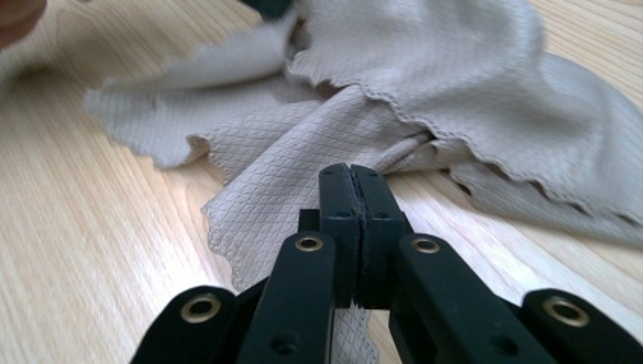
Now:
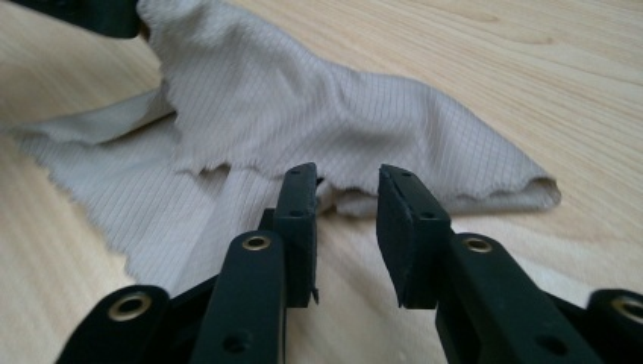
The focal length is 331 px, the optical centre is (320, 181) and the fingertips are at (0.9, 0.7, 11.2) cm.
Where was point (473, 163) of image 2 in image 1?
[641, 181]
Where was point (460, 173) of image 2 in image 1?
[621, 189]
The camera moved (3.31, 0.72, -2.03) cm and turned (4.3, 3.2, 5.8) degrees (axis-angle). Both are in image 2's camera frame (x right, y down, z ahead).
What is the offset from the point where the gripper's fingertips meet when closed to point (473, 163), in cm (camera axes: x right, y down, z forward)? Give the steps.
Match in image 1: (641, 181)
Lens distortion: small
Corrected for the turn = (641, 181) rotated by (-4.3, -3.2, -5.8) degrees = (606, 175)
Shift in x = 606 - 473 = 133 px
Pixels from centre = 606 - 320 = 286 px
Depth = (focal length · move right - pixels from centre · move ahead) / shift = (331 · 3.31 - 286 · (-2.03)) / 133 = (1095.61 - (-580.58)) / 133 = 1676.19 / 133 = 12.6 cm
Right of the camera = (x - centre x) · depth / focal length = (473 - 320) · 12.6 / 331 = 5.8 cm
Down from the camera = (y - centre y) · depth / focal length = (163 - 181) · 12.6 / 331 = -0.7 cm
From the fingertips = (right, down, depth) - fingertips = (5.8, -0.7, 12.6) - (0.9, 0.7, 11.2) = (4.9, -1.4, 1.4) cm
Between the fingers? no
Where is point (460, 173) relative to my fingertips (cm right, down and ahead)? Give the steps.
Match in image 1: (621, 189)
Lens distortion: small
Corrected for the turn = (621, 189) rotated by (-4.3, -3.2, -5.8) degrees = (590, 185)
Shift in x = 590 - 460 = 130 px
Pixels from centre = 590 - 320 = 270 px
Depth = (focal length · move right - pixels from centre · move ahead) / shift = (331 · 3.31 - 270 · (-2.03)) / 130 = (1095.61 - (-548.1)) / 130 = 1643.71 / 130 = 12.6 cm
Right of the camera = (x - centre x) · depth / focal length = (460 - 320) · 12.6 / 331 = 5.3 cm
Down from the camera = (y - centre y) · depth / focal length = (173 - 181) · 12.6 / 331 = -0.3 cm
From the fingertips = (right, down, depth) - fingertips = (5.3, -0.3, 12.6) - (0.9, 0.7, 11.2) = (4.4, -1.0, 1.4) cm
Between the fingers? no
